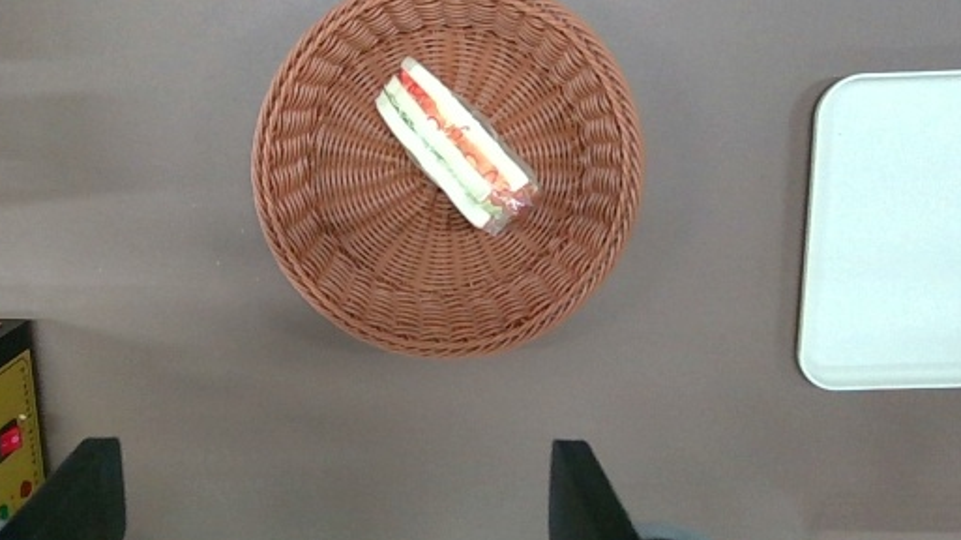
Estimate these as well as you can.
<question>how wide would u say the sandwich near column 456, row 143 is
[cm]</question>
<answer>About 5.2 cm across.</answer>
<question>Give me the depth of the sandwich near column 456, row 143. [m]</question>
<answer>Its depth is about 0.500 m.</answer>
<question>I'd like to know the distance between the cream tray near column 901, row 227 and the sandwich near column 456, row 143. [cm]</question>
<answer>~39.0 cm</answer>
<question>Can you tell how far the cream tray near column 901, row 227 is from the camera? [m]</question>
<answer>Estimated at 0.593 m.</answer>
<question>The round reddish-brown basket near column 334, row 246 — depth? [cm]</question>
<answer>The depth is 60.1 cm.</answer>
